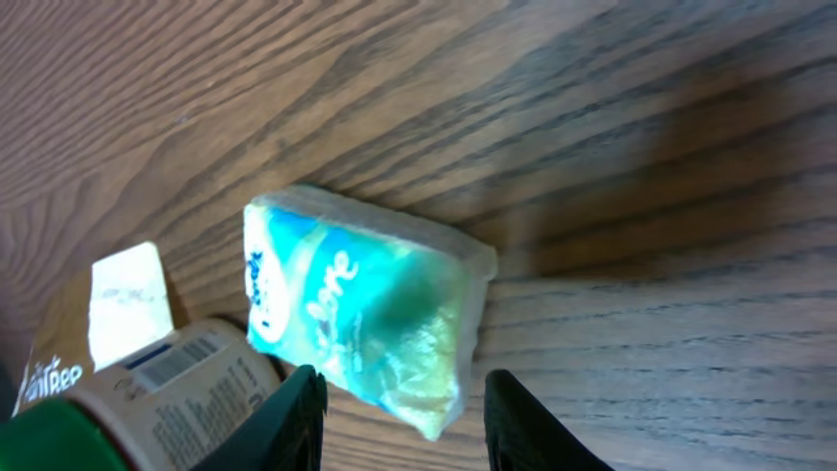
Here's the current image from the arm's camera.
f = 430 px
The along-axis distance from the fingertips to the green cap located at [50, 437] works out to 1.5 centimeters.
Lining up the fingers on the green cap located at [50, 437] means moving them 10.8 centimeters to the left and 3.5 centimeters down.
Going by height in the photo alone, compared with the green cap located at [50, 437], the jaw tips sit higher.
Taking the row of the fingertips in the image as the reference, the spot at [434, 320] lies above it.
